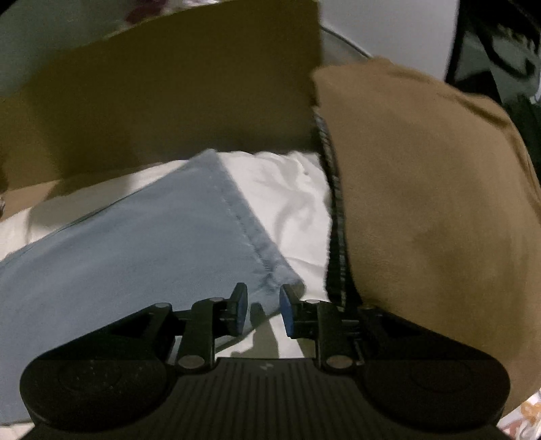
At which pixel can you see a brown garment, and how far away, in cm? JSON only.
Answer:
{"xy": [423, 203], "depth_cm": 12.4}

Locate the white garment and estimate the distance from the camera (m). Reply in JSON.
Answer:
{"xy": [294, 203], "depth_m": 0.253}

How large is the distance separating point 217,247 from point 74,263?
167 millimetres

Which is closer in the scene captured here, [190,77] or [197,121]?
[190,77]

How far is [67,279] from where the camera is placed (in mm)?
199

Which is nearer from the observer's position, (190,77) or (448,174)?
(448,174)

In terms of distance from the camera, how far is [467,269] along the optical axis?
0.365 feet

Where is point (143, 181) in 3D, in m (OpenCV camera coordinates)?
(-0.165, -0.065, 0.296)

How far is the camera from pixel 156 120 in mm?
296

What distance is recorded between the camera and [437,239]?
0.12 metres

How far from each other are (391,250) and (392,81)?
16.8 centimetres

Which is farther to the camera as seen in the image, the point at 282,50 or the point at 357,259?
the point at 282,50

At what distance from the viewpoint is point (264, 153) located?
30.5 cm

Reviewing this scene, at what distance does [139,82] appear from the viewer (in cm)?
24.6

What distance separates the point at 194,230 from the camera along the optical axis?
0.23 metres

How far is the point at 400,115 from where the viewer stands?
0.15m

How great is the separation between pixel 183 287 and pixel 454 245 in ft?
0.65

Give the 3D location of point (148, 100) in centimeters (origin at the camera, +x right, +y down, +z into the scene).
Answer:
(-15.9, -17.0, 26.9)

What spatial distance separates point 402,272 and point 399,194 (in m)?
0.04
